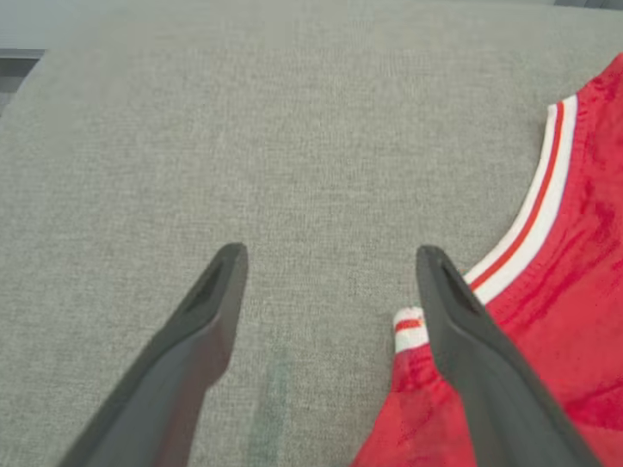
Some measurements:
I need the depth offset of the point at (279, 119) relative to the point at (486, 417), please. I need it in millimetres. Return JSON.
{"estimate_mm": 176}
How much distance separates the camera from the point at (177, 57) in millimetres? Return JSON.
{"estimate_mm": 283}
Taking the point at (210, 350) as the closer one, how much farther is the point at (286, 275) in millimetres? Return JSON.
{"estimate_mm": 116}
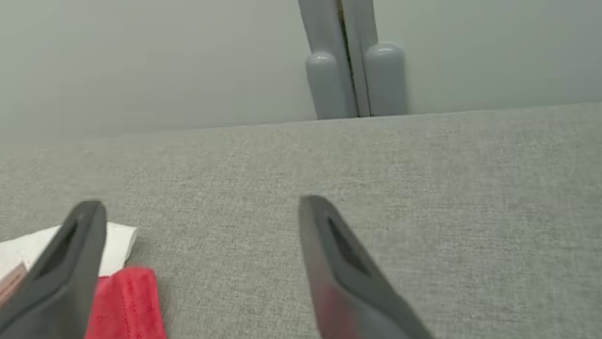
I need the depth offset of the point at (300, 133) relative to the point at (222, 238), please. I need it in millimetres. Return JSON.
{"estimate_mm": 73}
How much distance separates the camera from the point at (213, 112) in millimetres? Return JSON.
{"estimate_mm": 695}
